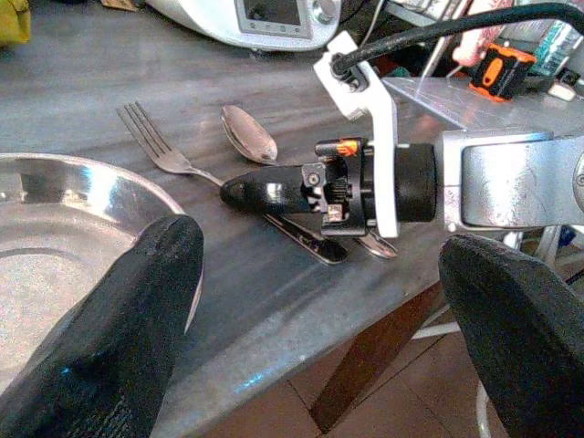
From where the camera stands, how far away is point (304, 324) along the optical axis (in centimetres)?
21.1

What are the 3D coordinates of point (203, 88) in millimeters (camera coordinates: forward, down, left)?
(410, -144, 104)

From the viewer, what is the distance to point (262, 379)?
0.599ft

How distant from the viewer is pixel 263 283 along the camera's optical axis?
225mm

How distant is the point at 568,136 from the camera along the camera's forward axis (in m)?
0.180

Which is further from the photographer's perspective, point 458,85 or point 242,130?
point 458,85

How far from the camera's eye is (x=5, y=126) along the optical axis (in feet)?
0.890

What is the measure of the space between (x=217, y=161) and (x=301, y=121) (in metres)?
0.139

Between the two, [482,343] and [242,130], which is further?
[242,130]

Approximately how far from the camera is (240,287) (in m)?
0.218

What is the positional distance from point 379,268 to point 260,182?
103 millimetres

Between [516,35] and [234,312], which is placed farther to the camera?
[516,35]

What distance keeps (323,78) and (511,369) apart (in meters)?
0.160

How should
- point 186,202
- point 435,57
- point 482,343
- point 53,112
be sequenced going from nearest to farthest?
point 482,343 < point 186,202 < point 53,112 < point 435,57

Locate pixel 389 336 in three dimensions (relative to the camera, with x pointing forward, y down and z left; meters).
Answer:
(0.625, 0.202, -0.158)

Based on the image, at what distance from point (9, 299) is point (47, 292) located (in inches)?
0.60

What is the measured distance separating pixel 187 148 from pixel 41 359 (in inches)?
10.67

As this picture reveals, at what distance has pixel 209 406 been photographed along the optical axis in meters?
0.167

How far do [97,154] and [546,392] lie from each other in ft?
0.969

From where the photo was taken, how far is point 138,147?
0.965 ft

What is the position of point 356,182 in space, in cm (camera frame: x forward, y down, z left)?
(20.9, -2.0, -3.4)

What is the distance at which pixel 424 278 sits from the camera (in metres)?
0.267

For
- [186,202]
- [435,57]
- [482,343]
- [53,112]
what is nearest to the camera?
[482,343]
